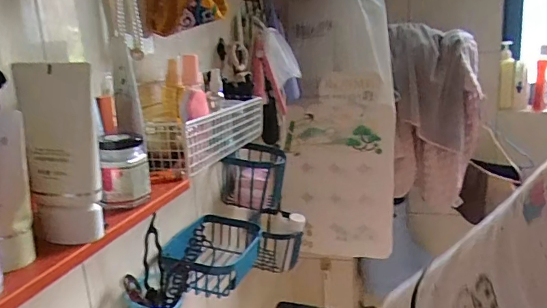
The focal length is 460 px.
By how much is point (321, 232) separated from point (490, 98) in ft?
2.224

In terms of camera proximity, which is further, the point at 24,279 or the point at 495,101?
the point at 495,101

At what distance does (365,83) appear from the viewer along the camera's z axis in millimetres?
1091

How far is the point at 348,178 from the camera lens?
1203 millimetres

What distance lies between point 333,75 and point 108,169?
78.8cm

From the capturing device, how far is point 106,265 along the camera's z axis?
58.7 centimetres

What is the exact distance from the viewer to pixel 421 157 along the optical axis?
1.263 metres

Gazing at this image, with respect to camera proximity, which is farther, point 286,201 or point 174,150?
point 286,201

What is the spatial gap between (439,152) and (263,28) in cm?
59.0

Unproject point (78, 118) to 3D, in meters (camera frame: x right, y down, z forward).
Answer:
(-0.156, -0.028, 0.369)

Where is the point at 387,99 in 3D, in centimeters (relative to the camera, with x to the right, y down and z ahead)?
(27.5, -13.0, 111.2)

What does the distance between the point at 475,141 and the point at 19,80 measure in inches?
46.47

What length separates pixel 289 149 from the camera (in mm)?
1203

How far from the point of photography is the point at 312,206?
1.247 m

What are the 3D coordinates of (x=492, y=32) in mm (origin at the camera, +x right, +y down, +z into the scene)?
(652, -363, 1378)

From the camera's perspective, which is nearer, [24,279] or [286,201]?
[24,279]

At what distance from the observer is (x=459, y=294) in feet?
0.866

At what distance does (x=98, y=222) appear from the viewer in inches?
15.62

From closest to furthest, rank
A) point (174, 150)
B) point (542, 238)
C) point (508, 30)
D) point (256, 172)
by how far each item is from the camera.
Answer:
point (542, 238), point (174, 150), point (256, 172), point (508, 30)

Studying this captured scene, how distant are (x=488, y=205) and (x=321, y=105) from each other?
0.613 metres

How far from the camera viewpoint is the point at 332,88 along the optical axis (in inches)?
45.51

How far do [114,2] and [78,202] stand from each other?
0.342 meters

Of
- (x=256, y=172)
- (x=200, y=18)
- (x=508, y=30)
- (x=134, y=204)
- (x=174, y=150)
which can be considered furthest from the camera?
(x=508, y=30)
